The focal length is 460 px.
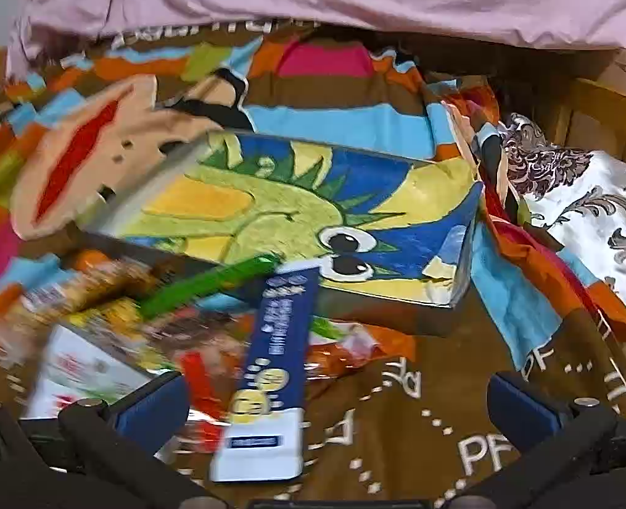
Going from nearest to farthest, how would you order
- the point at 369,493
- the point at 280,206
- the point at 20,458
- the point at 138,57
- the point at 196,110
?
the point at 20,458
the point at 369,493
the point at 280,206
the point at 196,110
the point at 138,57

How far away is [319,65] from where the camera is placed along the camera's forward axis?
2.165ft

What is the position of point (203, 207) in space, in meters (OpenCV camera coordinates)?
(-0.120, -0.051, 0.497)

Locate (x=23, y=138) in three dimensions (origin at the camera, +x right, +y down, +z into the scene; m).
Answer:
(-0.380, -0.152, 0.505)

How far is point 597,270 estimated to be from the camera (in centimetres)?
32.7

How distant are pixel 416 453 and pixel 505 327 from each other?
5.84 inches

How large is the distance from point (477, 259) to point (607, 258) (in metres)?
0.121

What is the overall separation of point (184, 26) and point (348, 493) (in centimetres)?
80.4

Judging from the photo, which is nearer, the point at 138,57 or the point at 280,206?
the point at 280,206

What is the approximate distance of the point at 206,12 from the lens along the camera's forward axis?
727 millimetres

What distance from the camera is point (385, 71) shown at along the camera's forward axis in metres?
0.646

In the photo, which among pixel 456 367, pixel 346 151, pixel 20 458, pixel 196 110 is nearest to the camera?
pixel 20 458

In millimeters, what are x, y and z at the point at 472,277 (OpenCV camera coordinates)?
(140, 20, 389)

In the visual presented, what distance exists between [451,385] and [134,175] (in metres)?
0.438

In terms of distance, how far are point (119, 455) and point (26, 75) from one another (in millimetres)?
990

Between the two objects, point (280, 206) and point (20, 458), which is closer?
point (20, 458)

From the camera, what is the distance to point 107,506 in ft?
0.170

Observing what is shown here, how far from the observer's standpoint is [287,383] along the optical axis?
0.242 metres

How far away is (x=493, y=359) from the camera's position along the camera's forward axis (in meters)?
0.296

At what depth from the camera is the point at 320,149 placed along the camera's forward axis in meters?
0.558

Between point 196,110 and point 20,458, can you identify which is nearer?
point 20,458

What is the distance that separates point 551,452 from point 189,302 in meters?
0.303

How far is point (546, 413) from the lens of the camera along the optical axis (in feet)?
0.288
